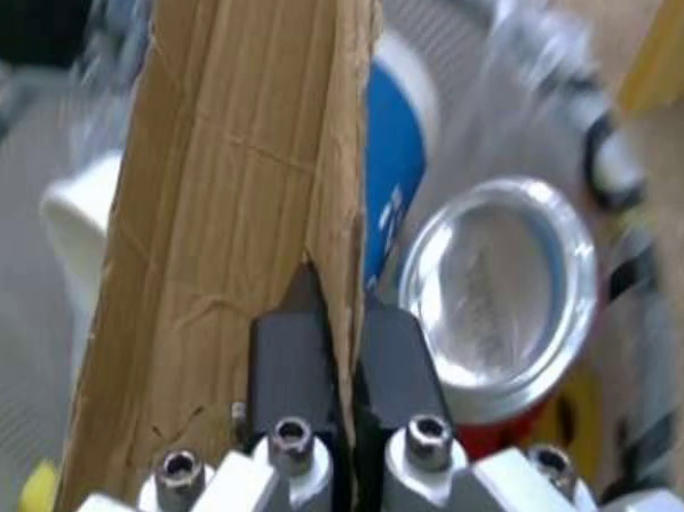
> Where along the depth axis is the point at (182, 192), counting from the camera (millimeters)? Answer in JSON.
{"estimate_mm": 162}
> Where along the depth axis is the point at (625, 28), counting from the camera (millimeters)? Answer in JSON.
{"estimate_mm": 802}
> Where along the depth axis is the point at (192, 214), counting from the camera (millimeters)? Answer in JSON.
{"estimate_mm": 161}
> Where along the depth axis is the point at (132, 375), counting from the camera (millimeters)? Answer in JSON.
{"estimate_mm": 152}
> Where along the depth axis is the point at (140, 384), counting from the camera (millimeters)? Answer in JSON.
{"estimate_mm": 151}
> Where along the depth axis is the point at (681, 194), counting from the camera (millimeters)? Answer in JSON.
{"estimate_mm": 655}
